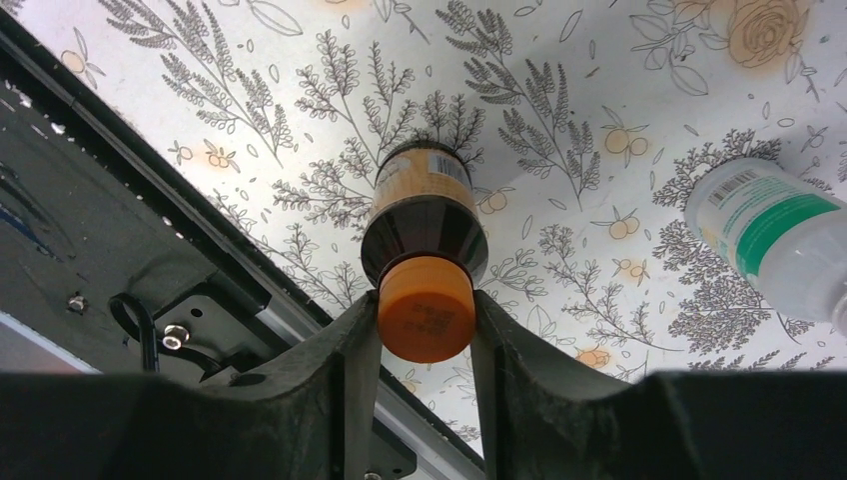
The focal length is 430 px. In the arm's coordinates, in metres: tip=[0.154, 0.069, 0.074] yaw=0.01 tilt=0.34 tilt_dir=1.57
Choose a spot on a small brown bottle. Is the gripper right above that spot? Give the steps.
Small brown bottle: at (424, 244)
Spot straight below the gripper: (425, 298)
Offset right in the image ≈ 0.000 m
Offset up in the image ≈ 0.025 m
Image right, in the arm's axes = (cos(yaw), sin(yaw)) = (cos(0.01), sin(0.01)) = (1.000, 0.010)
Image up, in the arm's axes = (-sin(yaw), cos(yaw)) = (-0.010, 1.000)
Move = offset right · image right + offset up · image up = 0.000 · (1.000, 0.010) + 0.025 · (-0.010, 1.000) = (0.000, 0.025) m
Target = tip + move = (0.154, 0.069) + (0.000, 0.025) = (0.154, 0.094) m
Distance to move = √(0.000² + 0.025²) = 0.025 m
Lined up (within 0.02 m)? 0.025 ≥ 0.02, so no
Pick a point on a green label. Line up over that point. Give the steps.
Green label: at (801, 207)
Spot straight below the gripper: (425, 298)
Offset right in the image ≈ 0.141 m
Offset up in the image ≈ 0.021 m
Image right, in the arm's axes = (cos(yaw), sin(yaw)) = (cos(0.01), sin(0.01)) = (1.000, 0.010)
Image up, in the arm's axes = (-sin(yaw), cos(yaw)) = (-0.010, 1.000)
Move = offset right · image right + offset up · image up = 0.141 · (1.000, 0.010) + 0.021 · (-0.010, 1.000) = (0.141, 0.022) m
Target = tip + move = (0.154, 0.069) + (0.141, 0.022) = (0.295, 0.091) m
Distance to move = √(0.141² + 0.022²) = 0.143 m
Lined up to begin with (within 0.02 m)? 0.143 ≥ 0.02, so no
